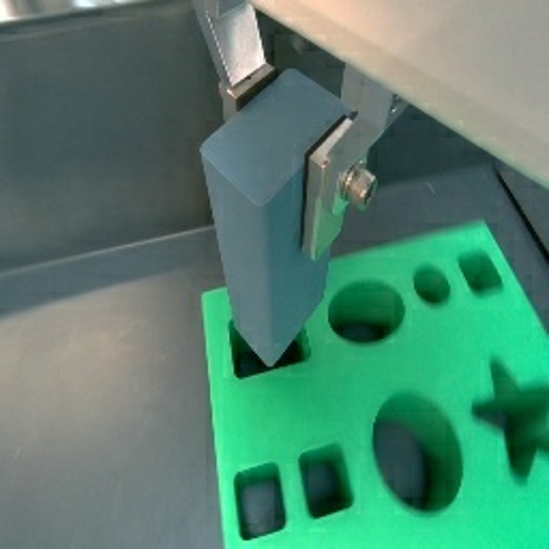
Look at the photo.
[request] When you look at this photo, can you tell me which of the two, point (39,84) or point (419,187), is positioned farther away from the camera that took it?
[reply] Point (419,187).
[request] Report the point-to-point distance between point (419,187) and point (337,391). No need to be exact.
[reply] 22 centimetres.
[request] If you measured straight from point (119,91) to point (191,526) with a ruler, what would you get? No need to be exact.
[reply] 24 centimetres.
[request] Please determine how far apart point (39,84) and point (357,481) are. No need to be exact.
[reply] 29 centimetres.
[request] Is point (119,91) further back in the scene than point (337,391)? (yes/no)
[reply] Yes.
